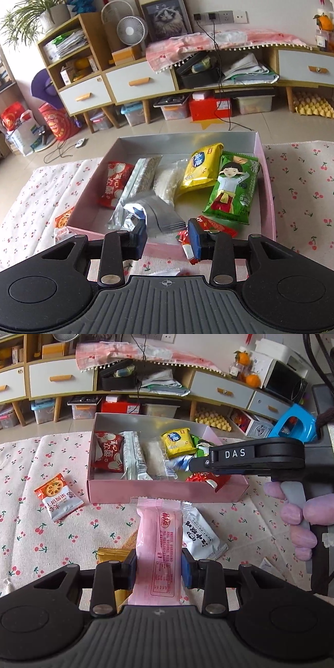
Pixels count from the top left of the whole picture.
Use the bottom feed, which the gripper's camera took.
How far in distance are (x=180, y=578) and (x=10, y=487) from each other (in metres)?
0.289

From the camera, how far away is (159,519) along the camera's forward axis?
15.0cm

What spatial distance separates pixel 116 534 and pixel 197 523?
108 millimetres

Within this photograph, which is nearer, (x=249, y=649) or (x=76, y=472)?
(x=249, y=649)

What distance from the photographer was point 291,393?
1070 mm

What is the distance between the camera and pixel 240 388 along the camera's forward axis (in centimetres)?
103.5

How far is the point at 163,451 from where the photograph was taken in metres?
0.325

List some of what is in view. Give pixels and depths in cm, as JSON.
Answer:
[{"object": "pink snack bar", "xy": [158, 547], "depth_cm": 13.7}]

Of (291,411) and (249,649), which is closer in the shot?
(249,649)

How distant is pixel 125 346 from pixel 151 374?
0.783ft

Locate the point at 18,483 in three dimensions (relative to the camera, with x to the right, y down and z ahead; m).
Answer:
(-0.237, -0.030, 0.238)

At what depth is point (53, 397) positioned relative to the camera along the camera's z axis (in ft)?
2.599

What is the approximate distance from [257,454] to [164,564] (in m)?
0.105

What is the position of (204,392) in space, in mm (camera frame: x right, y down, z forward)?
(233, -669, 1023)

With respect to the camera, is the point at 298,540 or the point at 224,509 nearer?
the point at 298,540

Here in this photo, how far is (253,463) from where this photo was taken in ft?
0.420

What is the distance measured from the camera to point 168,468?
0.301 meters

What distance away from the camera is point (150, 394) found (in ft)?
3.165
